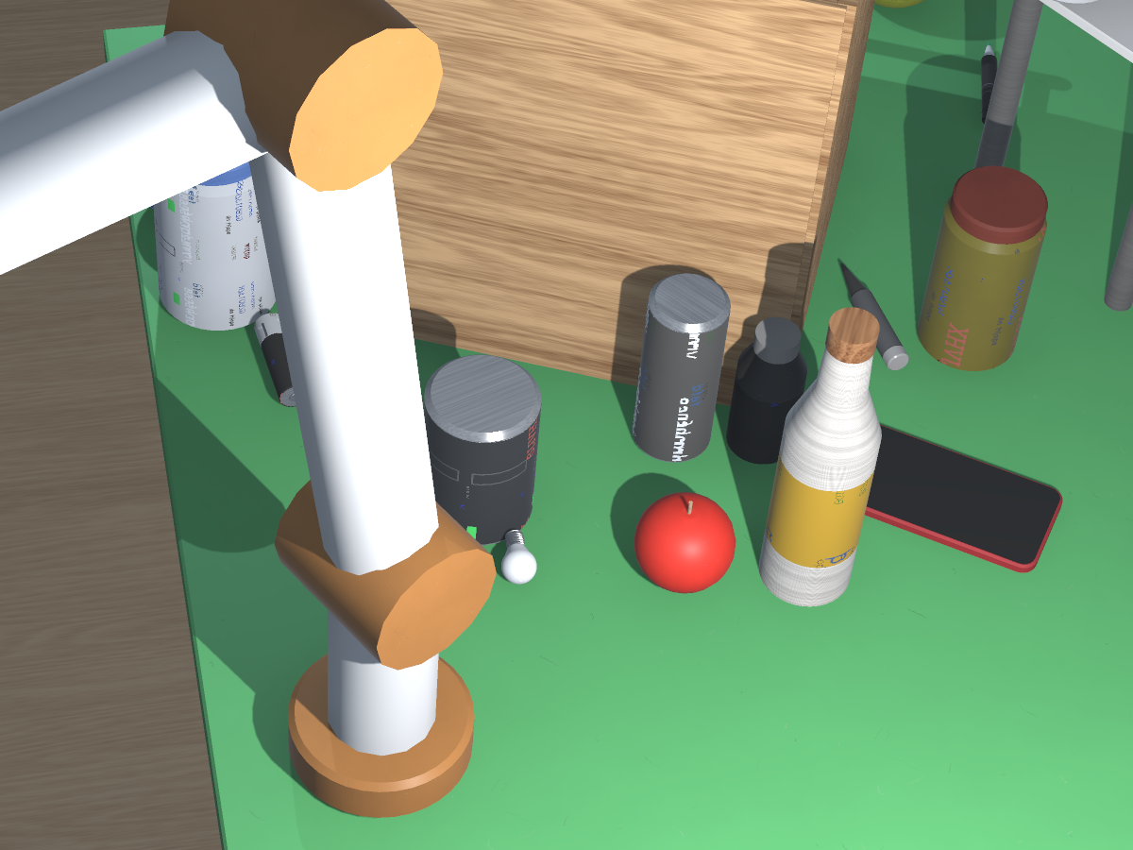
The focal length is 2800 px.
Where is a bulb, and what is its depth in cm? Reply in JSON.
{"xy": [517, 559], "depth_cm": 178.4}
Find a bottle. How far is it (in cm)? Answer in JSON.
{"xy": [824, 470], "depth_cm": 170.3}
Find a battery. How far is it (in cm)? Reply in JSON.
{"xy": [276, 356], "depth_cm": 189.0}
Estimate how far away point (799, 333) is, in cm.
182.0
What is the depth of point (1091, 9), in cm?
186.0
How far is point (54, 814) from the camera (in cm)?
273.3
